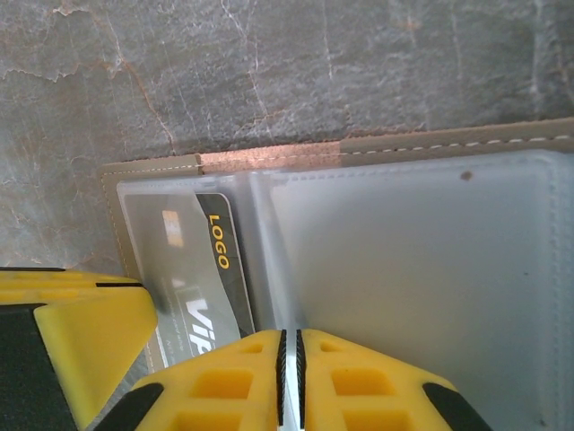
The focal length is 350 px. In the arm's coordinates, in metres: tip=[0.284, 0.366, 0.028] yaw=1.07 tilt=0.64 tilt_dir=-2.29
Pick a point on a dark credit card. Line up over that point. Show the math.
Dark credit card: pixel (216, 206)
Spot straight below the gripper: (295, 341)
Gap right in the image ≈ -0.025 m
Gap up in the image ≈ 0.034 m
Image right, in the arm's axes = (cos(yaw), sin(yaw)) = (cos(1.07), sin(1.07)) = (0.480, 0.877)
Image up, in the arm's axes = (-sin(yaw), cos(yaw)) = (-0.877, 0.480)
Move = gap right * image right + gap up * image up = -0.025 * (0.480, 0.877) + 0.034 * (-0.877, 0.480) = (-0.042, -0.006) m
New position = tip + move = (0.284, 0.366) + (-0.042, -0.006) = (0.242, 0.360) m
Length of the move = sqrt((-0.042)^2 + (-0.006)^2) = 0.042 m
Lined up already (within 0.02 m)? 0.042 >= 0.02, so no
